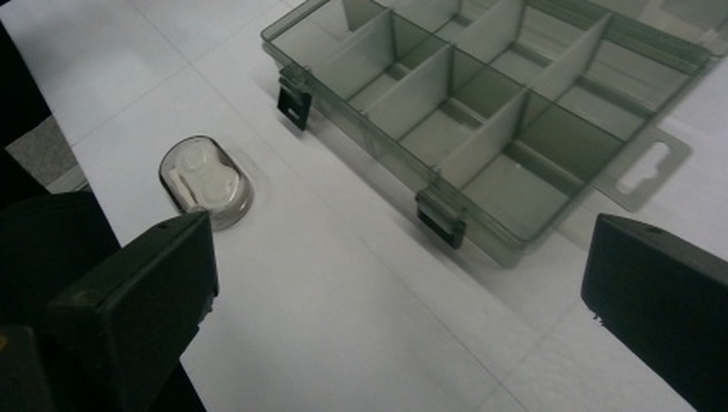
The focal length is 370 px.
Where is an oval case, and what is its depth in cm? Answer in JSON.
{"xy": [206, 182], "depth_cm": 21.4}
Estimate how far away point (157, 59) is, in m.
0.302
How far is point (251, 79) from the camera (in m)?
0.272
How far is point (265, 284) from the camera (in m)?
0.197
